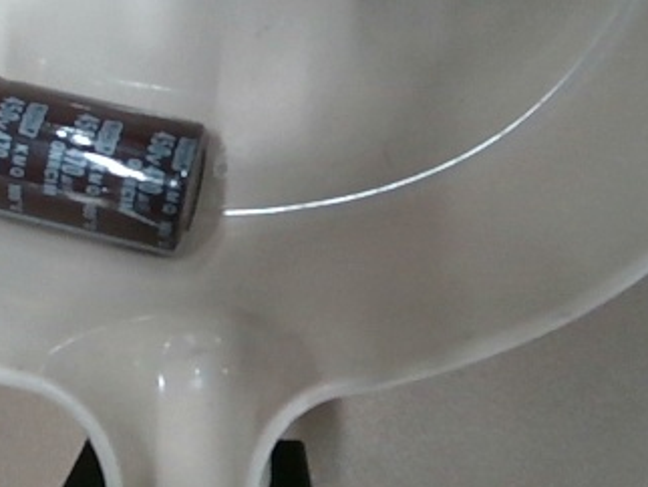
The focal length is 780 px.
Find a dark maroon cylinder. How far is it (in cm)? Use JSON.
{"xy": [89, 168], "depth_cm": 17.1}
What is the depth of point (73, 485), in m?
0.139
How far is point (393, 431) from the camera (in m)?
0.205
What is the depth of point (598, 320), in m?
0.190
